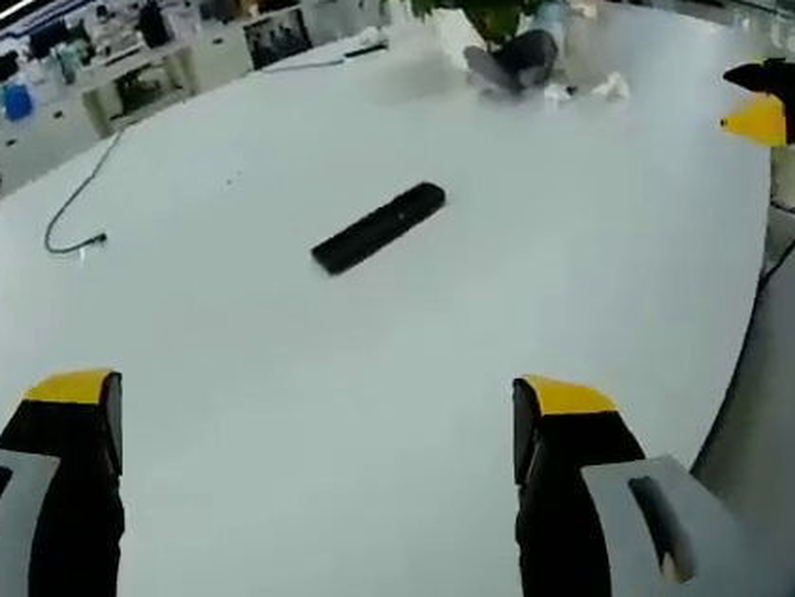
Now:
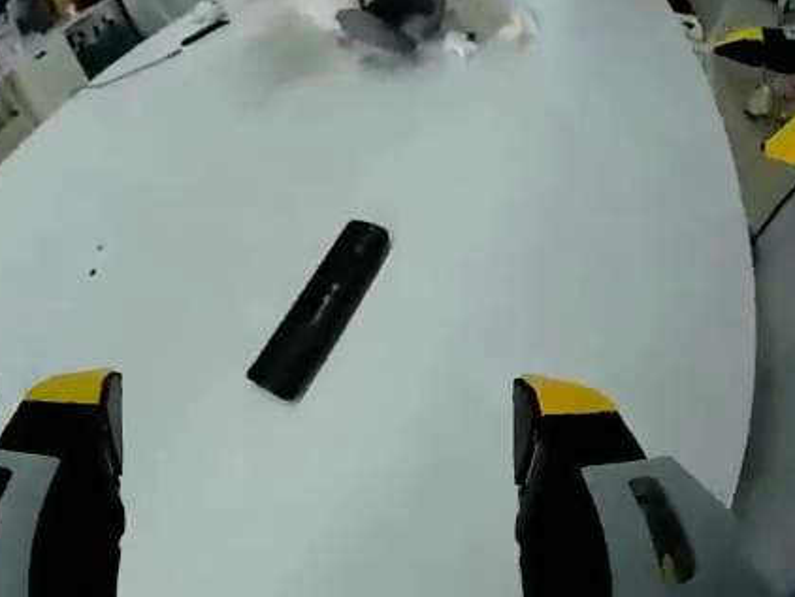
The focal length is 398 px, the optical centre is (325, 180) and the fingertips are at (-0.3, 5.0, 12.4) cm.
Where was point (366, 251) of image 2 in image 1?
[427, 201]
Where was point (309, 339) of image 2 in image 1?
[363, 242]
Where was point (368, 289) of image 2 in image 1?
[418, 224]
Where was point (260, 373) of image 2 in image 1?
[320, 253]
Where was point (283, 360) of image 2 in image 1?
[340, 250]
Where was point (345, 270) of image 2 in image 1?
[408, 207]
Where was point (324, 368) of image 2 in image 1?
[366, 261]
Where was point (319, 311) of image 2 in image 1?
[378, 226]
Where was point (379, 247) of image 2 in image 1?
[436, 202]
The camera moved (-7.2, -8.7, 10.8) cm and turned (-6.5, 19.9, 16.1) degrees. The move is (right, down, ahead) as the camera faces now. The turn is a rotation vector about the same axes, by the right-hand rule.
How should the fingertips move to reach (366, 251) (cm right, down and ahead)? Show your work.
Same point in image 1: (427, 201)
Lens distortion: small
With the camera's turn undone = (427, 201) rotated by (6.5, -19.9, -16.1) degrees = (284, 147)
Shift in y = 147 − 251 = -104 px
Pixels from centre = 147 − 180 = -33 px
Depth = (focal length × move down − pixels from centre × move ahead) ÷ shift = (398 × (-8.7) − (-33) × 10.8) ÷ (-104) = (-3462.6 − (-356.4)) ÷ (-104) = -3106.2 ÷ (-104) = 29.9 cm
Right of the camera = (x − centre x) × depth ÷ focal length = (366 − 325) × 29.9 ÷ 398 = 3.1 cm
Down from the camera = (y − centre y) × depth ÷ focal length = (251 − 180) × 29.9 ÷ 398 = 5.3 cm
Offset = (right, down, depth) − fingertips = (3.1, 5.3, 29.9) − (-0.3, 5.0, 12.4) = (3.4, 0.3, 17.5) cm
Between the fingers? no
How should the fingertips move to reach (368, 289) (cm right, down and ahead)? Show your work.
Same point in image 1: (418, 224)
Lens distortion: small
With the camera's turn undone = (418, 224) rotated by (6.5, -19.9, -16.1) degrees = (281, 171)
Shift in y = 171 − 289 = -118 px
Pixels from centre = 171 − 180 = -9 px
Depth = (focal length × move down − pixels from centre × move ahead) ÷ shift = (398 × (-8.7) − (-9) × 10.8) ÷ (-118) = (-3462.6 − (-97.2)) ÷ (-118) = -3365.4 ÷ (-118) = 28.5 cm
Right of the camera ≈ 3.1 cm
Down from the camera ≈ 8.0 cm
Offset = (right, down, depth) − fingertips = (3.1, 8.0, 28.5) − (-0.3, 5.0, 12.4) = (3.4, 3.0, 16.1) cm
Between the fingers? no
